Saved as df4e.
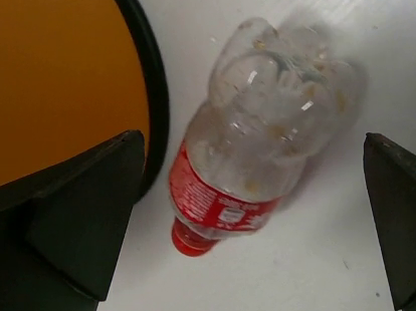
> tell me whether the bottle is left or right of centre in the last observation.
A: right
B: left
A: right
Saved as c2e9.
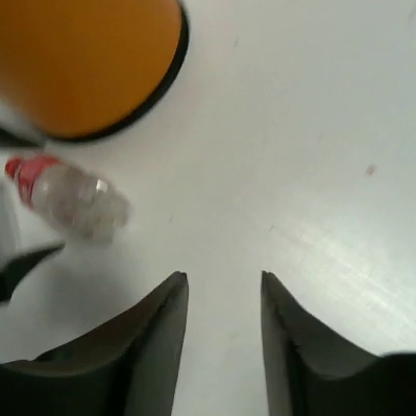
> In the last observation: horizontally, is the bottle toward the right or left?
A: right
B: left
B: left
